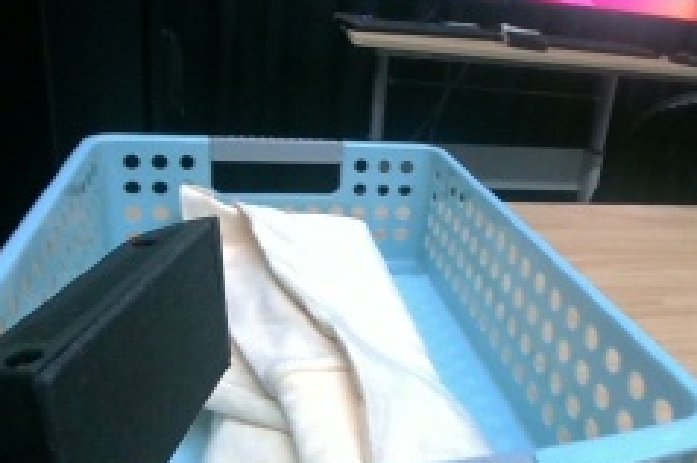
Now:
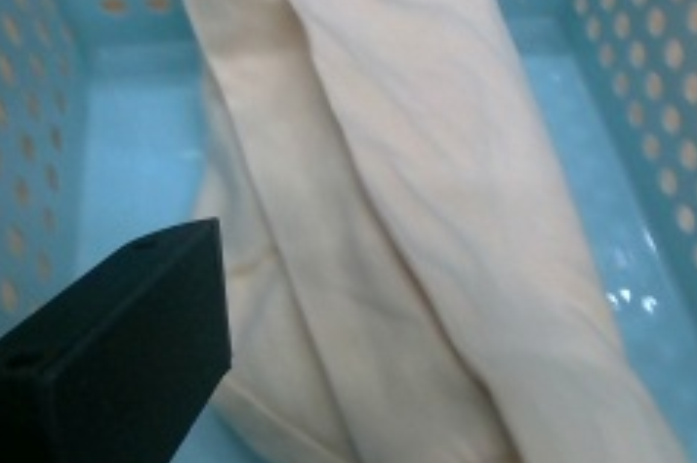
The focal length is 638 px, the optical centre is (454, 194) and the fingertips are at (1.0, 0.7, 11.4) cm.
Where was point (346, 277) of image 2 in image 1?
[259, 316]
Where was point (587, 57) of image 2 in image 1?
[436, 276]
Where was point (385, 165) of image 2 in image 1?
[291, 271]
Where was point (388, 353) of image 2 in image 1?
[278, 336]
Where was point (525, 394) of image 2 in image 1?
[358, 342]
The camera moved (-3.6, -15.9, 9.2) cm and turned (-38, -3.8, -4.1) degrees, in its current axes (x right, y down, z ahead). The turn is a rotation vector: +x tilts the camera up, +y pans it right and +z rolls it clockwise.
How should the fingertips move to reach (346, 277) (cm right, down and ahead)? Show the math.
Same point in image 1: (259, 316)
Lens distortion: small
With the camera's turn undone = (259, 316) rotated by (38, 3.8, 4.1) degrees = (295, -147)
Disparity in y = -147 - 277 = -424 px
Pixels from centre = -147 - 194 = -341 px
Depth = (focal length · move down - pixels from centre · move ahead) / disparity = (638 · (-15.9) - (-341) · 9.2) / (-424) = (-10144.2 - (-3137.2)) / (-424) = -7007 / (-424) = 16.5 cm
Right of the camera = (x - centre x) · depth / focal length = (346 - 454) · 16.5 / 638 = -2.8 cm
Down from the camera = (y - centre y) · depth / focal length = (277 - 194) · 16.5 / 638 = 2.1 cm
Offset = (right, down, depth) - fingertips = (-2.8, 2.1, 16.5) - (1.0, 0.7, 11.4) = (-3.8, 1.4, 5.1) cm
Between the fingers? no
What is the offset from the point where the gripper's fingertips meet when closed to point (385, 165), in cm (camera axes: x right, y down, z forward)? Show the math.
Same point in image 1: (291, 271)
Lens distortion: small
With the camera's turn undone = (291, 271) rotated by (38, 3.8, 4.1) degrees = (325, -202)
Disparity in y = -202 - 165 = -367 px
Pixels from centre = -202 - 194 = -396 px
Depth = (focal length · move down - pixels from centre · move ahead) / disparity = (638 · (-15.9) - (-396) · 9.2) / (-367) = (-10144.2 - (-3643.2)) / (-367) = -6501 / (-367) = 17.7 cm
Right of the camera = (x - centre x) · depth / focal length = (385 - 454) · 17.7 / 638 = -1.9 cm
Down from the camera = (y - centre y) · depth / focal length = (165 - 194) · 17.7 / 638 = -0.8 cm
Offset = (right, down, depth) - fingertips = (-1.9, -0.8, 17.7) - (1.0, 0.7, 11.4) = (-2.9, -1.5, 6.3) cm
Between the fingers? no
